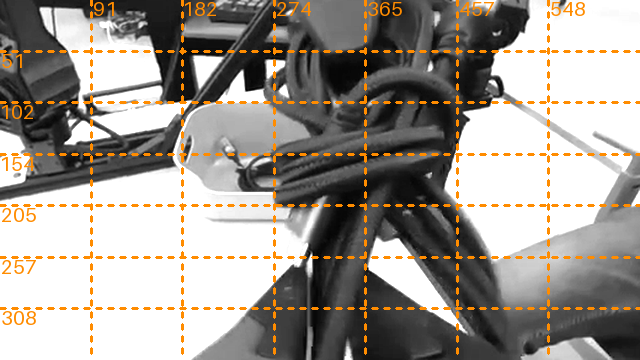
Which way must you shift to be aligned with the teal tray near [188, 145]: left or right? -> left
